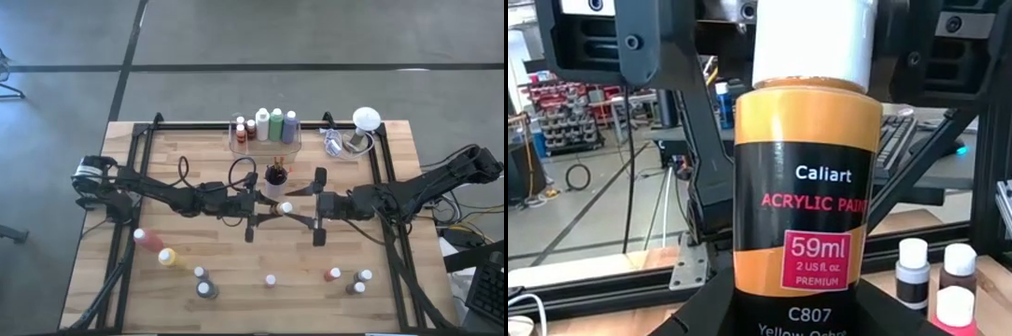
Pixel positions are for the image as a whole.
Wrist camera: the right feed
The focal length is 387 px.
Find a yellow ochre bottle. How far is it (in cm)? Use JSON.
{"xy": [806, 240], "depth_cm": 8.0}
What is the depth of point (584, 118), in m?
4.855
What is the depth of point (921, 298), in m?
0.402
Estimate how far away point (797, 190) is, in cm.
8.0
